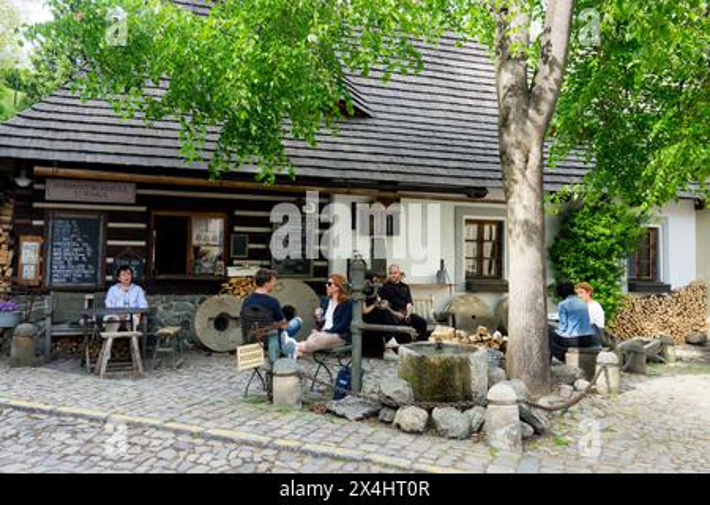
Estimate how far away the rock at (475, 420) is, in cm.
500.2
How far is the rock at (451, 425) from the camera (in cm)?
490.6
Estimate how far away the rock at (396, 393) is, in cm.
525.8
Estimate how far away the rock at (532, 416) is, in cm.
502.3
